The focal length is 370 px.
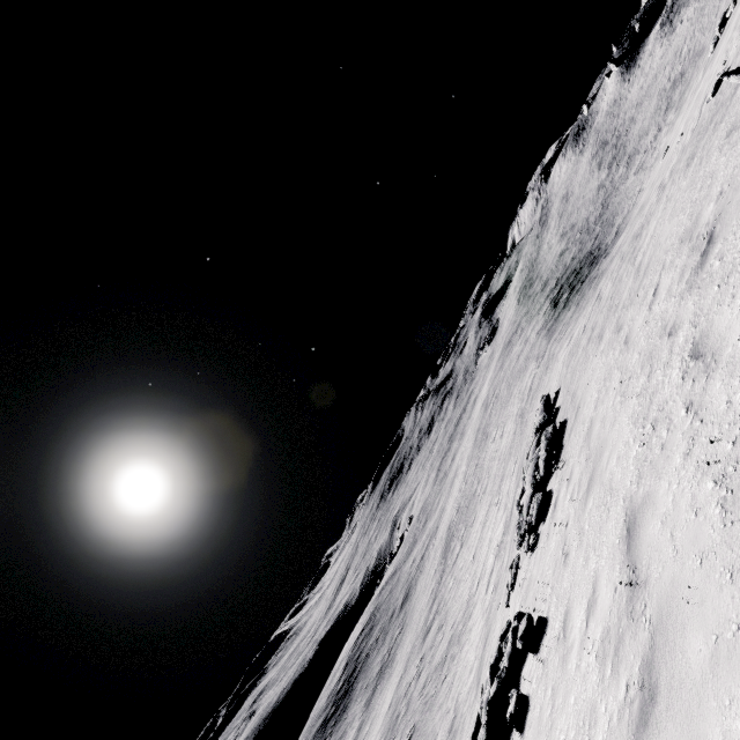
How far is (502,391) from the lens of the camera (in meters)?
43.4

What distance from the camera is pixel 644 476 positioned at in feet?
14.3

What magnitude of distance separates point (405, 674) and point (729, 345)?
1441 inches

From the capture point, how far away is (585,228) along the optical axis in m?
57.5

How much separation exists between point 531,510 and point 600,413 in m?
4.76

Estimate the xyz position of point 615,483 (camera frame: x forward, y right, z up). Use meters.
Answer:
(5.29, 3.51, -1.63)

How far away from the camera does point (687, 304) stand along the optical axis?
5.36m

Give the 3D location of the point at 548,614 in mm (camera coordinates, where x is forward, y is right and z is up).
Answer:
(6512, 3144, -4304)

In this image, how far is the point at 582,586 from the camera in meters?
5.26

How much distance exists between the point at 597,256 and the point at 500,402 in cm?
1744

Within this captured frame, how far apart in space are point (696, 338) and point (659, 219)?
27.9 ft

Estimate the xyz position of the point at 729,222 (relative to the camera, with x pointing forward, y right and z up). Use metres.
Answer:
(5.07, 4.92, 2.02)

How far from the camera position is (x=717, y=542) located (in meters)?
2.64

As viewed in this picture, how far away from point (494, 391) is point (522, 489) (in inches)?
1546

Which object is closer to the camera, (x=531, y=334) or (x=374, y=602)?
(x=531, y=334)

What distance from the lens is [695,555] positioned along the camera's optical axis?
111 inches

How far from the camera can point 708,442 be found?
332 cm

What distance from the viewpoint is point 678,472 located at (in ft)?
11.9

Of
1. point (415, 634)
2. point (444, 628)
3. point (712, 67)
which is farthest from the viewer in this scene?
point (415, 634)

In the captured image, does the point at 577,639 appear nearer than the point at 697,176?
Yes

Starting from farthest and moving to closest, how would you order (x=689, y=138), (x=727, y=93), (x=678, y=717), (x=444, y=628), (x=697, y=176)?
1. (x=444, y=628)
2. (x=689, y=138)
3. (x=727, y=93)
4. (x=697, y=176)
5. (x=678, y=717)

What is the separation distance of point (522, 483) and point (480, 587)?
510 inches

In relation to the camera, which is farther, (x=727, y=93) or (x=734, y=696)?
(x=727, y=93)
